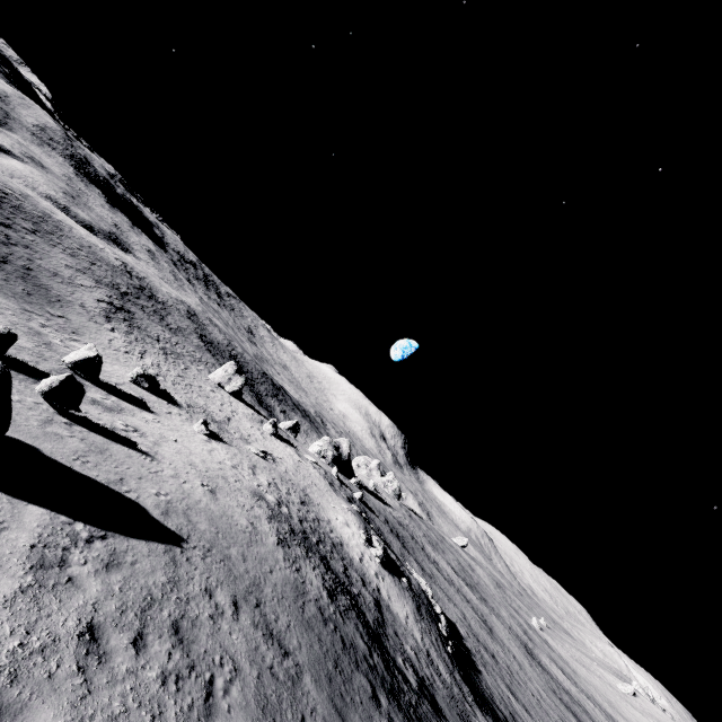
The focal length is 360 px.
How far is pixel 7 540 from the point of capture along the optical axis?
7770 mm

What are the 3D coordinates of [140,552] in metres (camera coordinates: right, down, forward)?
(-6.35, 5.51, 10.40)

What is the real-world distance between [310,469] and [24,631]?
42533 millimetres

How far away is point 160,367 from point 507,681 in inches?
2267

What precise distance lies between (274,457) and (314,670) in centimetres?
3043

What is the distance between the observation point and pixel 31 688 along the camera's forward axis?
5703 millimetres

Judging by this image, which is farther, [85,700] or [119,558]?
[119,558]

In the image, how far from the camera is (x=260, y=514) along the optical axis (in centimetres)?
2034

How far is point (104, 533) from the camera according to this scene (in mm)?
10039

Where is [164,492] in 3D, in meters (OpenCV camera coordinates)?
(-7.97, 5.32, 14.61)

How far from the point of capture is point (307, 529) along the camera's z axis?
25.3m

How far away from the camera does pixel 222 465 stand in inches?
995

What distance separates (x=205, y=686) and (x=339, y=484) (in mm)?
48300

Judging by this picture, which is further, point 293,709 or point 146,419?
point 146,419

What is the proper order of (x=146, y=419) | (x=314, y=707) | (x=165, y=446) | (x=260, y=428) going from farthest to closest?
(x=260, y=428), (x=146, y=419), (x=165, y=446), (x=314, y=707)

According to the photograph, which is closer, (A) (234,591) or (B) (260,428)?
(A) (234,591)

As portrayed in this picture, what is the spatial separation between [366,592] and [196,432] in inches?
723

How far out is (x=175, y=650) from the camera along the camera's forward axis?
27.2 ft

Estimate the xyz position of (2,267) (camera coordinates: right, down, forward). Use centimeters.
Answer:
(-3513, -913, 3541)

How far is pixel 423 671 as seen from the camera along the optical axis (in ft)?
68.0

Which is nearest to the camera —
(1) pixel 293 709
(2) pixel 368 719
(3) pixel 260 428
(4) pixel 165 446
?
(1) pixel 293 709

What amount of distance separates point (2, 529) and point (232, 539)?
28.1 ft

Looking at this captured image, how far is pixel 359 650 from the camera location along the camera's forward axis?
51.6 ft
